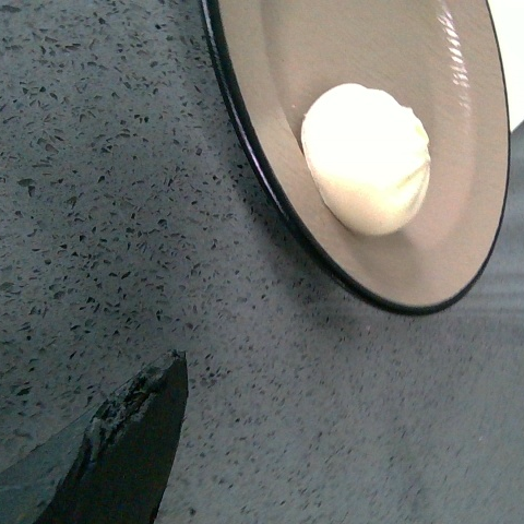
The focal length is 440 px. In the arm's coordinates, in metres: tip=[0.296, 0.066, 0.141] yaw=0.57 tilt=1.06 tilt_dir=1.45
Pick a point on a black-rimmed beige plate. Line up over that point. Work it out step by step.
Black-rimmed beige plate: pixel (280, 51)
Spot straight below the gripper: (167, 359)
Error right in the image ≈ 0.024 m
Error up in the image ≈ 0.126 m
Image right, in the arm's axes = (cos(yaw), sin(yaw)) = (cos(0.57), sin(0.57)) = (0.842, 0.540)
Image up, in the arm's axes = (-sin(yaw), cos(yaw)) = (-0.540, 0.842)
Move = error right · image right + error up · image up = 0.024 · (0.842, 0.540) + 0.126 · (-0.540, 0.842) = (-0.048, 0.119) m
Target = tip + move = (0.296, 0.066) + (-0.048, 0.119) = (0.248, 0.185) m
Length of the move = √((-0.048)² + 0.119²) = 0.128 m
Lined up before the move (within 0.02 m)? 0.128 ≥ 0.02, so no
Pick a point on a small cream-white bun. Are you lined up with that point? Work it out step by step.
Small cream-white bun: pixel (365, 142)
Spot straight below the gripper: (167, 359)
Error right in the image ≈ 0.029 m
Error up in the image ≈ 0.073 m
Image right, in the arm's axes = (cos(yaw), sin(yaw)) = (cos(0.57), sin(0.57)) = (0.842, 0.540)
Image up, in the arm's axes = (-sin(yaw), cos(yaw)) = (-0.540, 0.842)
Move = error right · image right + error up · image up = 0.029 · (0.842, 0.540) + 0.073 · (-0.540, 0.842) = (-0.015, 0.077) m
Target = tip + move = (0.296, 0.066) + (-0.015, 0.077) = (0.281, 0.143) m
Length of the move = √((-0.015)² + 0.077²) = 0.078 m
Lined up (within 0.02 m)? 0.078 ≥ 0.02, so no
